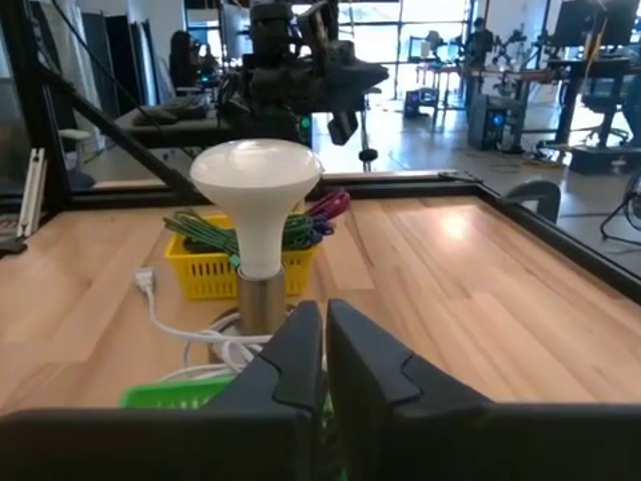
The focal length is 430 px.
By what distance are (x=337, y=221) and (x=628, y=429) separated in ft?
2.067

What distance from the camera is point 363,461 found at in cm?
7.4

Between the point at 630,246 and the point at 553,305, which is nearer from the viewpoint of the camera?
the point at 553,305

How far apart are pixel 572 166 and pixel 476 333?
469.9 cm

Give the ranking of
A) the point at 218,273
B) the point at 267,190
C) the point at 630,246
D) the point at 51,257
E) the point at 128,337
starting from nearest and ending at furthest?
the point at 267,190 < the point at 128,337 < the point at 218,273 < the point at 51,257 < the point at 630,246

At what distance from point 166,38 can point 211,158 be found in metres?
4.839

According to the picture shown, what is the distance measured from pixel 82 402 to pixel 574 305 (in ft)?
1.512

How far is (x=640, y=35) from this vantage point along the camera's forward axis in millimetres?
4151

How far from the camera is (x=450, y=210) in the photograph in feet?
2.352

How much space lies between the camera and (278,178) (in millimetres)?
279

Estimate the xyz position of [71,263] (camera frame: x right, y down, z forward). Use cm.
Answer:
(-31.6, 3.0, 52.4)

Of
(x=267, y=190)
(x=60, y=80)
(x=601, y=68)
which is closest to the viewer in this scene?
(x=267, y=190)

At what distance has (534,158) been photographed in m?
4.781

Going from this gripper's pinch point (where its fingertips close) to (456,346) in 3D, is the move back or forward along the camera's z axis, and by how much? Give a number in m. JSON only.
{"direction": "forward", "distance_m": 0.277}

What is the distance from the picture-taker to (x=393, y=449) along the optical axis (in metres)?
0.061

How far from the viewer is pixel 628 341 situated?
0.401 metres

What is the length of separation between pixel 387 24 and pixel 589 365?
14.881ft

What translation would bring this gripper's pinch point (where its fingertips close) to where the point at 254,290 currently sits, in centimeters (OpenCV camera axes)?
(-5.3, 2.0, 22.3)

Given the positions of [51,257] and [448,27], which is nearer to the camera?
[51,257]

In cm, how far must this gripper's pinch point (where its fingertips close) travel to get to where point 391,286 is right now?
38.3

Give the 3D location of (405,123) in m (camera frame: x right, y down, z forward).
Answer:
(0.962, -1.343, 5.088)

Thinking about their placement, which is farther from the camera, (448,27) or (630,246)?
(448,27)

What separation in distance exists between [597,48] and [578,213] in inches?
75.24

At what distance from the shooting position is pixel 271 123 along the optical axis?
0.686 meters

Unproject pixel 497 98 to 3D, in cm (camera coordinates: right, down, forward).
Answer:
(194.0, -157.1, 495.7)

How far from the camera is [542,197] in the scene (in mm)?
706

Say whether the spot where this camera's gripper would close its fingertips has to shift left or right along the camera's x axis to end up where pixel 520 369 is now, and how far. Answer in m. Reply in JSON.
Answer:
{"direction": "right", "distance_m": 0.159}
